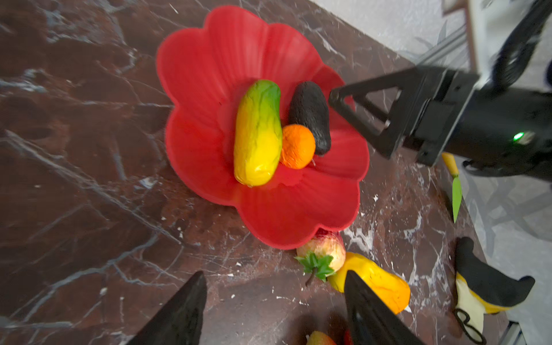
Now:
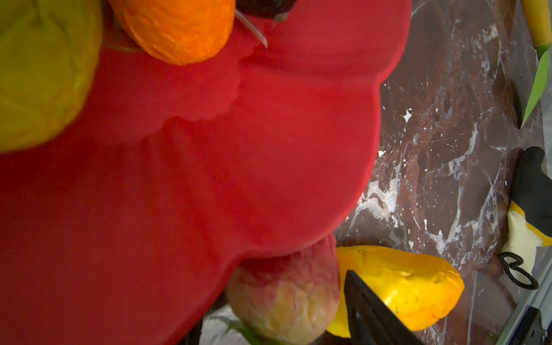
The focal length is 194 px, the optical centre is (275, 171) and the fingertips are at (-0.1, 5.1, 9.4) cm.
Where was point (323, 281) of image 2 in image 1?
[340, 243]
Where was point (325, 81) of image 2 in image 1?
[338, 175]
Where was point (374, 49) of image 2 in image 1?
[356, 167]
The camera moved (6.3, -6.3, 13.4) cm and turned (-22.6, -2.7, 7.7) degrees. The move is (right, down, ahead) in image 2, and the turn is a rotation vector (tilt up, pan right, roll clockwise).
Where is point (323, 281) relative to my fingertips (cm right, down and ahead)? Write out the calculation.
Same point in image 1: (340, 243)
Lens distortion: small
With the camera's turn undone = (340, 243) rotated by (22.6, 2.7, -7.7) degrees = (350, 155)
Shift in y = 155 - 281 = -126 px
Pixels from centre = 155 - 171 = -16 px
Depth = (focal length · move down - pixels from centre · move ahead) / shift = (194 · (-6.3) - (-16) · 13.4) / (-126) = (-1222.2 - (-214.4)) / (-126) = -1007.8 / (-126) = 8.0 cm
Right of the camera ≈ 2.0 cm
Down from the camera ≈ 4.3 cm
Offset = (right, down, depth) - fingertips = (2.0, 4.3, 8.0) - (-0.1, 5.1, 9.4) = (2.1, -0.8, -1.4) cm
Between the fingers? maybe
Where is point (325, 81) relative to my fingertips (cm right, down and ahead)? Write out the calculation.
Same point in image 1: (338, 175)
Lens distortion: small
With the camera's turn undone = (338, 175) rotated by (22.6, 2.7, -7.7) degrees = (349, 84)
Shift in x = 349 - 325 = 24 px
Pixels from centre = 349 - 275 = 74 px
Depth = (focal length · move right - pixels from centre · move ahead) / shift = (194 · 6.3 - 74 · 13.4) / 24 = (1222.2 - 991.6) / 24 = 230.6 / 24 = 9.6 cm
Right of the camera ≈ 2.5 cm
Down from the camera ≈ -4.1 cm
Offset = (right, down, depth) - fingertips = (2.5, -4.1, 9.6) - (-0.1, 5.1, 9.4) = (2.6, -9.2, 0.2) cm
Between the fingers? no
